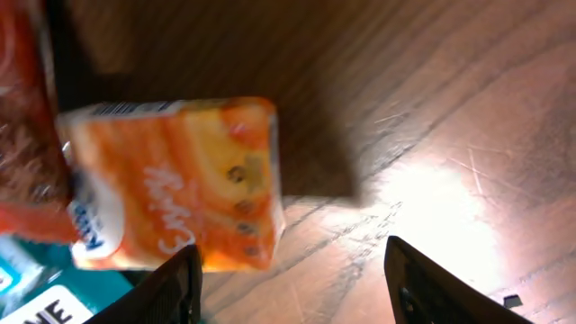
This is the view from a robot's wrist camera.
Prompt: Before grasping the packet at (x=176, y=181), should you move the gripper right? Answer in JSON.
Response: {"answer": false}

